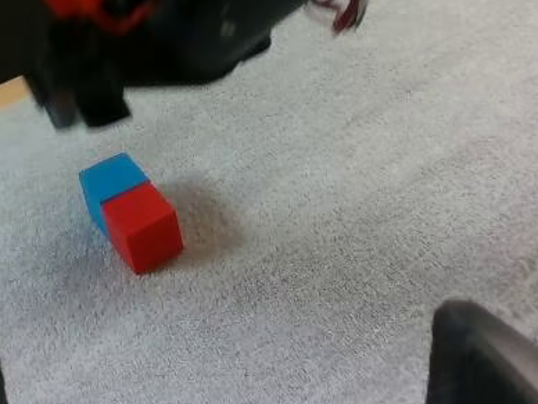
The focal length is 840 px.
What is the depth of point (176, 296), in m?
0.564
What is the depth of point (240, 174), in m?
0.651
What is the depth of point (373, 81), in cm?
72.0
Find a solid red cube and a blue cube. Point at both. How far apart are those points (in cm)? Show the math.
Solid red cube: pixel (142, 220), depth ≈ 56.9 cm
Blue cube: pixel (114, 175), depth ≈ 60.9 cm
Difference across the image ≈ 3.5 cm
Depth difference = 60.9 − 56.9 = 4.0 cm
Straight-line distance = √(difference across the image² + depth difference²) = √(3.5² + 4.0²) = 5.3 cm
